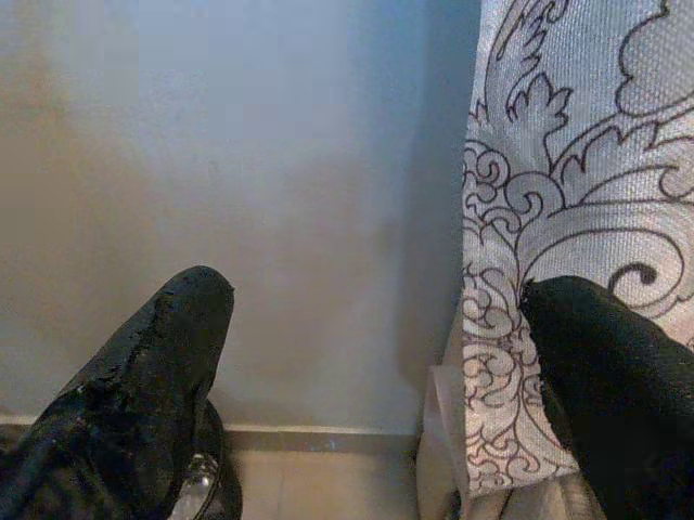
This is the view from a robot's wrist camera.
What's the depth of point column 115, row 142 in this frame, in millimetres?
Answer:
It's roughly 388 millimetres from the lens.
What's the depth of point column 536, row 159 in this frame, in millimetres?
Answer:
It's roughly 190 millimetres from the lens.
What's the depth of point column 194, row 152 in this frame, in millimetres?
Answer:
It's roughly 391 millimetres from the lens.
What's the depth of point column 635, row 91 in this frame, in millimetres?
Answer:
It's roughly 158 millimetres from the lens.
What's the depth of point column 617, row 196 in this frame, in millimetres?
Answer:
It's roughly 173 millimetres from the lens.
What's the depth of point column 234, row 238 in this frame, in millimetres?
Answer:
It's roughly 461 millimetres from the lens.
